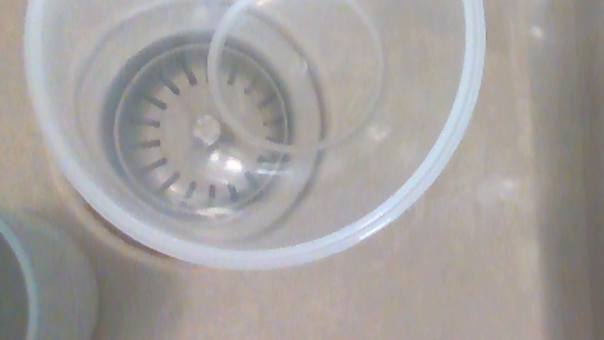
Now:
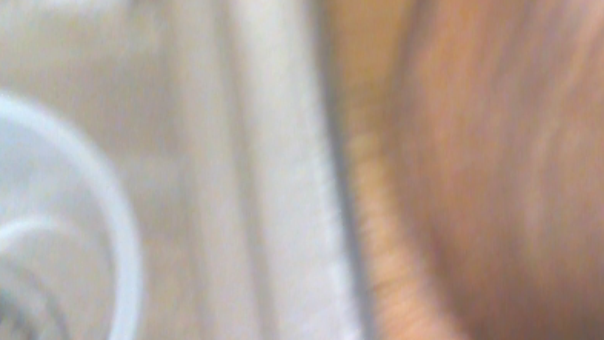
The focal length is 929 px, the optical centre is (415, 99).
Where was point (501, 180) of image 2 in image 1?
out of view
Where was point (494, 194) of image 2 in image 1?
out of view
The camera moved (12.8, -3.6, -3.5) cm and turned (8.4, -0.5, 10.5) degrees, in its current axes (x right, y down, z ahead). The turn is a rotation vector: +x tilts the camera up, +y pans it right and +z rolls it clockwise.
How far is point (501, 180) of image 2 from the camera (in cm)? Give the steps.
Same point in image 1: out of view, so can't triangulate
Depth: about 23.3 cm
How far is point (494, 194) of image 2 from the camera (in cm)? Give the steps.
Same point in image 1: out of view, so can't triangulate
Depth: about 23.2 cm
